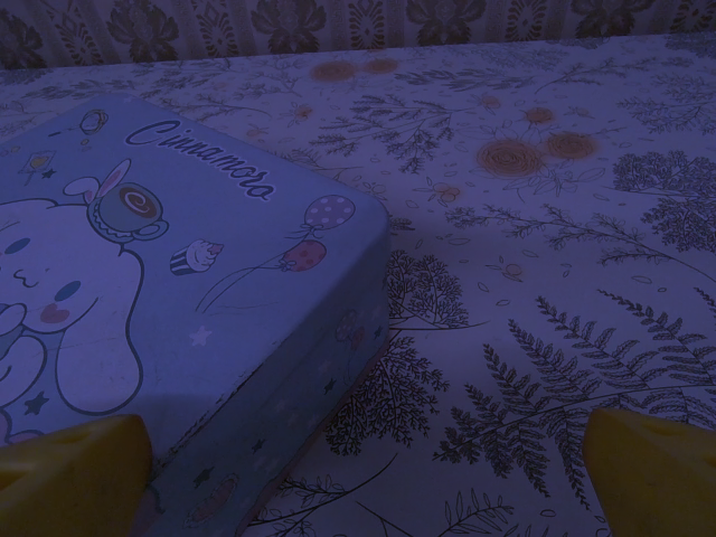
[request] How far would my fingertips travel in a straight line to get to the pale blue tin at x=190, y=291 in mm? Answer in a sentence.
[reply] The distance from the fingertips to the pale blue tin at x=190, y=291 is 67 mm.
